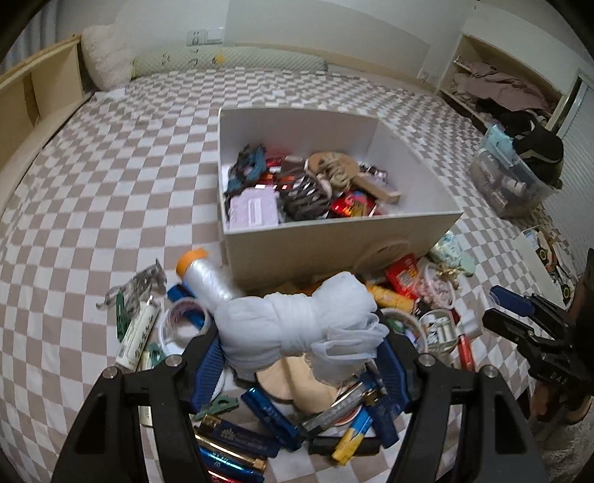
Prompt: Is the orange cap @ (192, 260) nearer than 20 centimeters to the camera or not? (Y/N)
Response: N.

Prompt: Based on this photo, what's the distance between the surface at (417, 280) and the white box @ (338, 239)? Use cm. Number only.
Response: 16.5

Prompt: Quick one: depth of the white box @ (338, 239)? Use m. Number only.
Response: 0.232

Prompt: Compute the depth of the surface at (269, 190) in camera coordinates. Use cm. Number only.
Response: 34.5

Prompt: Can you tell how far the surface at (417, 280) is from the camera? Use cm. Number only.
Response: 30.9

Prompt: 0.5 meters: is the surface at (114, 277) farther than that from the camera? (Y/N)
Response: N.

